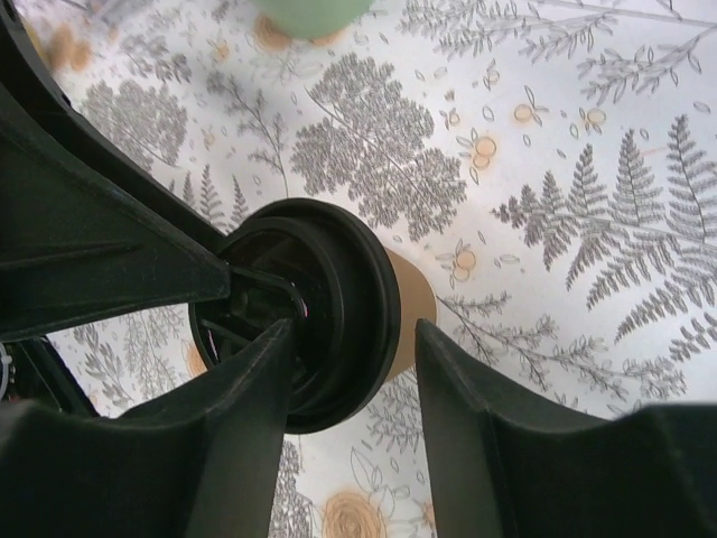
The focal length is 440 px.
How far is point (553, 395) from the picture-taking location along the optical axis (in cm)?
20.7

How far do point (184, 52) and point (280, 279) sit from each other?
0.939ft

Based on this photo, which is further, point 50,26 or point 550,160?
point 50,26

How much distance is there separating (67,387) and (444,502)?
16.24 inches

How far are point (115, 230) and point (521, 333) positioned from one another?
180mm

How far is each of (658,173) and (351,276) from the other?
0.152 meters

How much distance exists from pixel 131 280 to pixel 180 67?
26.6 cm

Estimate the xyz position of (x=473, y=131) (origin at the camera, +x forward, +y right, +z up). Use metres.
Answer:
(0.234, 0.061, 0.076)

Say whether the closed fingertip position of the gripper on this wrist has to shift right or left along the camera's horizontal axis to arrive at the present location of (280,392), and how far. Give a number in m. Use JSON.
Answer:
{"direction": "left", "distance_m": 0.020}

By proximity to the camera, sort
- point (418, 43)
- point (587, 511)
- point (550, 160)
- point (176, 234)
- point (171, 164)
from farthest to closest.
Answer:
point (171, 164) → point (418, 43) → point (550, 160) → point (176, 234) → point (587, 511)

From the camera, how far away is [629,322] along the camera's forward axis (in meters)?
0.195

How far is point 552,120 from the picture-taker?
0.216 meters

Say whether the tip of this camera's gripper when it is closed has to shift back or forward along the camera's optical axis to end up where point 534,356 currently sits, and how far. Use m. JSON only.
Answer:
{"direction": "forward", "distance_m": 0.063}

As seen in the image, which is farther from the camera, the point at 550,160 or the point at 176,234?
the point at 550,160

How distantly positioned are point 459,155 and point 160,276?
0.163 meters

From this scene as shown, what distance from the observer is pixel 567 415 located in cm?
7.3

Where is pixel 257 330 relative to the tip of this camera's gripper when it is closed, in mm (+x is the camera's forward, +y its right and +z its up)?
(8, -35, -1)

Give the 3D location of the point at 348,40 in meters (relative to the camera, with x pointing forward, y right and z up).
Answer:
(0.275, -0.006, 0.146)

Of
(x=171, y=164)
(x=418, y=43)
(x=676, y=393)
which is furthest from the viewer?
(x=171, y=164)

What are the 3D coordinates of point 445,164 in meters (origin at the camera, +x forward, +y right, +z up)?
(0.240, 0.047, 0.060)

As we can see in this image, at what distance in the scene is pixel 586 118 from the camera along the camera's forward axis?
20.9cm

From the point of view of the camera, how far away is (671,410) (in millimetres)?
34

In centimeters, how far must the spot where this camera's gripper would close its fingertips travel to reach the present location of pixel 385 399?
11.1

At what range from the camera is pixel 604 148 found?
0.671 ft

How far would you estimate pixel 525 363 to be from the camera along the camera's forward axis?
0.701ft

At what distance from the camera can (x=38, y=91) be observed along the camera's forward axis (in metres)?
0.148

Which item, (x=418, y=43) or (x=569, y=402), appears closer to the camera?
(x=569, y=402)
